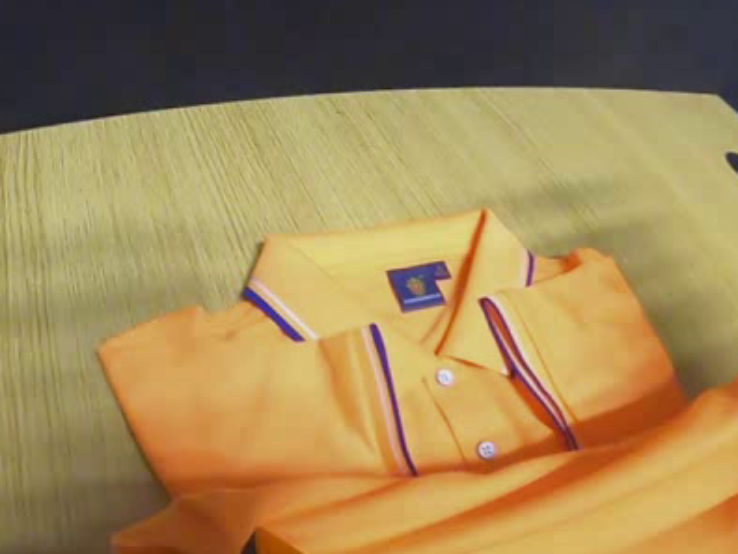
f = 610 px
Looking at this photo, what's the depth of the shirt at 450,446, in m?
Roughly 0.291 m from the viewpoint.

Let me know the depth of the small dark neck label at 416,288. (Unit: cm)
Around 35.7 cm.

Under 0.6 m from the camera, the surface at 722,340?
yes

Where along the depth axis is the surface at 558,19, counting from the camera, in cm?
I'd say 43.1 cm.

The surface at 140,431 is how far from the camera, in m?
It's roughly 0.261 m from the lens.

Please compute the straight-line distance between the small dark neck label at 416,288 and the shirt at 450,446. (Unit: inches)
Estimated: 4.4 in.

